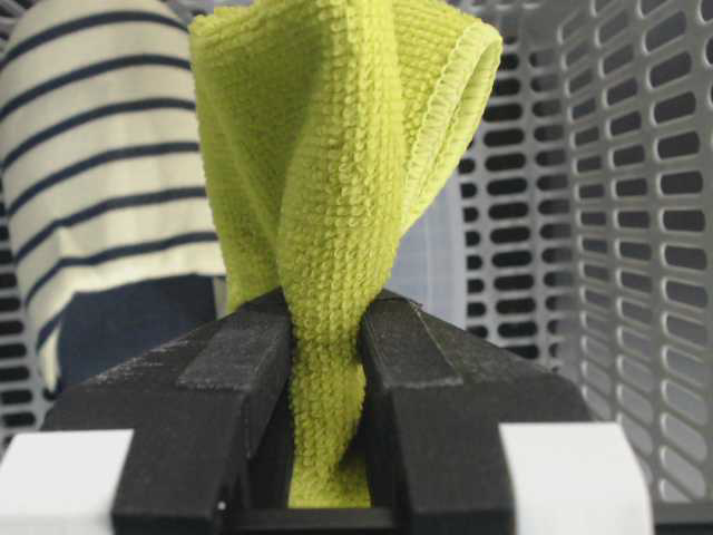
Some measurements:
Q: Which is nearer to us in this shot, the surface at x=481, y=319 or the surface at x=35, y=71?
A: surface at x=35, y=71
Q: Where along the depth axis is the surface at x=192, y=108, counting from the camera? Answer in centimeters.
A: 30.6
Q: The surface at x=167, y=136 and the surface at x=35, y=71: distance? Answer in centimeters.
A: 6.4
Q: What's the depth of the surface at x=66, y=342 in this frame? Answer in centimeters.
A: 33.7
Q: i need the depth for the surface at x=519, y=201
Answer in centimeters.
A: 39.5
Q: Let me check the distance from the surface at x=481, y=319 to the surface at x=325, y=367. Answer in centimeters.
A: 28.5
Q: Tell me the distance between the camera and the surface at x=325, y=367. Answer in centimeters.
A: 13.0
